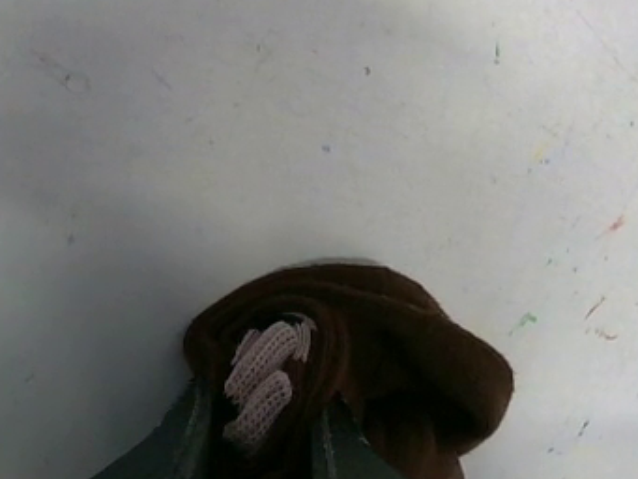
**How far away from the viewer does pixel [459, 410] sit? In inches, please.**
6.7 in or so.

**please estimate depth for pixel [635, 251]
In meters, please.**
0.230 m from the camera.

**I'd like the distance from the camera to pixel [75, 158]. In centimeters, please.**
Its depth is about 12.5 cm.

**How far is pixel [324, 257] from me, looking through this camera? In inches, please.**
Roughly 6.4 in from the viewpoint.

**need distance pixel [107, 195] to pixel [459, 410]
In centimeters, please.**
That's roughly 9.5 cm.

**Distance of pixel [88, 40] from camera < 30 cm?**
yes

